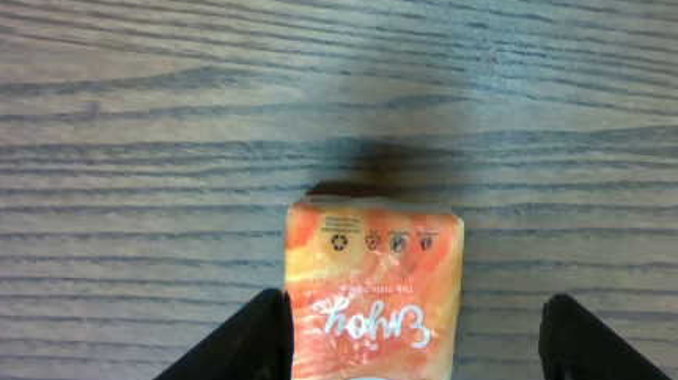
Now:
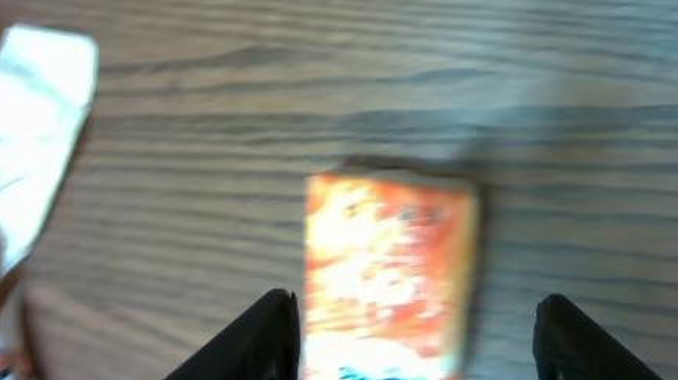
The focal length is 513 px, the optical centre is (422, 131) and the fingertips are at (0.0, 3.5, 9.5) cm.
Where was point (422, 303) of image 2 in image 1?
[415, 333]
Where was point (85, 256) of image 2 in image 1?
out of view
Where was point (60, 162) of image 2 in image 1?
out of view
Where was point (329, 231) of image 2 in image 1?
[314, 265]
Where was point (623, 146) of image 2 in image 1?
[582, 167]
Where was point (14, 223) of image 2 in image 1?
out of view
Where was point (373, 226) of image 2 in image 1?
[362, 257]
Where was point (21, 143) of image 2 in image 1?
out of view
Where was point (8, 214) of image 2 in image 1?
out of view
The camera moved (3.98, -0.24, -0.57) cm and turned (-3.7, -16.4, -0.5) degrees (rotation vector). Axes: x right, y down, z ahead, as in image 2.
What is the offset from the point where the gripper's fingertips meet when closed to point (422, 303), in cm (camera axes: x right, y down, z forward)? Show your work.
In image 1: (415, 333)
Lens distortion: small
Corrected for the turn = (415, 333) rotated by (3.7, 16.4, 0.5) degrees = (562, 303)
Parallax in x = 562 - 422 = 140 px
Pixels from centre = 562 - 422 = 140 px
Depth = (focal length × move right - pixels from centre × move ahead) / parallax = (513 × 3.98 - 140 × (-0.57)) / 140 = (2041.74 - (-79.8)) / 140 = 2121.54 / 140 = 15.2 cm
Right of the camera = (x - centre x) × depth / focal length = (422 - 422) × 15.2 / 513 = 0.0 cm
Down from the camera = (y - centre y) × depth / focal length = (303 - 131) × 15.2 / 513 = 5.1 cm
From the fingertips = (right, down, depth) - fingertips = (0.0, 5.1, 15.2) - (0.0, 3.5, 9.5) = (0.0, 1.6, 5.7) cm
Would closing now pinch that exact spot? no
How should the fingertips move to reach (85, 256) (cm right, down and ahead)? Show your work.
In image 1: out of view, so can't triangulate
Estimated depth ≈ 22.5 cm
Right of the camera ≈ -14.9 cm
Down from the camera ≈ 5.6 cm
From the fingertips = (right, down, depth) - fingertips = (-14.9, 5.6, 22.5) - (0.0, 3.5, 9.5) = (-14.9, 2.1, 13.0) cm
Would closing now pinch that exact spot? no
